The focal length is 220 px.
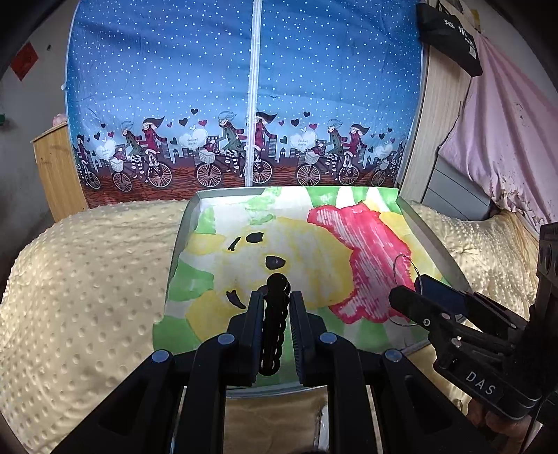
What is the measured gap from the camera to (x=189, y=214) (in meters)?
0.257

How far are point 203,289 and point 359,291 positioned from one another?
16.8 cm

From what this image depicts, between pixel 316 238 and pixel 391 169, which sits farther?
pixel 391 169

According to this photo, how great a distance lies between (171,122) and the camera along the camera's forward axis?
0.569 meters

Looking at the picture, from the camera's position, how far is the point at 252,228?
0.916ft

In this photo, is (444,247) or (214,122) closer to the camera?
(444,247)

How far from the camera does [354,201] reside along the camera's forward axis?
327 millimetres

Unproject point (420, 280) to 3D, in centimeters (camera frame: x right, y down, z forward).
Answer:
(12.6, 3.3, 15.5)

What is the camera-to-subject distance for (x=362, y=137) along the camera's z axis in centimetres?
71.2

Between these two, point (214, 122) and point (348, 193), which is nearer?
point (348, 193)

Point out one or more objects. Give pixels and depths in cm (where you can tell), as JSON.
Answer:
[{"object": "wooden cabinet", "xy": [56, 167]}, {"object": "metal tray", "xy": [180, 238], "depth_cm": 22.3}, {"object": "hoop", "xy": [396, 265]}, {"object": "black beaded bracelet", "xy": [276, 314]}, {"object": "cream dotted blanket", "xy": [87, 296]}]

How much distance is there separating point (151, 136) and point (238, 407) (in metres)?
0.777

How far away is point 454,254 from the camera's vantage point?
279mm

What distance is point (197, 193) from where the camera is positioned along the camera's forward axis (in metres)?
0.274

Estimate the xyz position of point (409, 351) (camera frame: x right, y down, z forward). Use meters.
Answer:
(0.137, 0.111, 0.169)

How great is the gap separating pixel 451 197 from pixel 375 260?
1059mm

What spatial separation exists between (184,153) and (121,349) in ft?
2.202

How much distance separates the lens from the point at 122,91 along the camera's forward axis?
0.451 m
